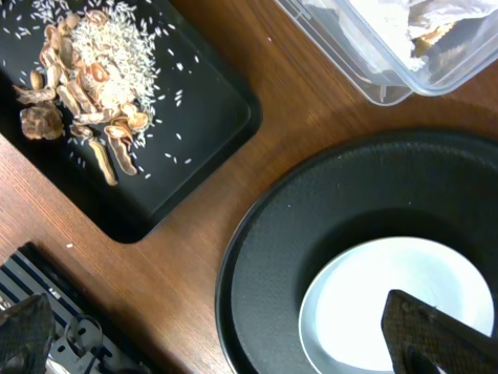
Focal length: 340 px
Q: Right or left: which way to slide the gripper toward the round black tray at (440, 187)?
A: Right.
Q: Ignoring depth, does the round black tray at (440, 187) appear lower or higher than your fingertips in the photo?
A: Higher.
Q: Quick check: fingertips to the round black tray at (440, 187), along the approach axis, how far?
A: 0.219m.
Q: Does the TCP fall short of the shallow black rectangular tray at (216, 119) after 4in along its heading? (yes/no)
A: Yes.
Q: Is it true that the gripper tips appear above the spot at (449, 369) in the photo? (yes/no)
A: Yes.
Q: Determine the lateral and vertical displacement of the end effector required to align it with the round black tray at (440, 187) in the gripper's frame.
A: Right by 0.208m, down by 0.067m.
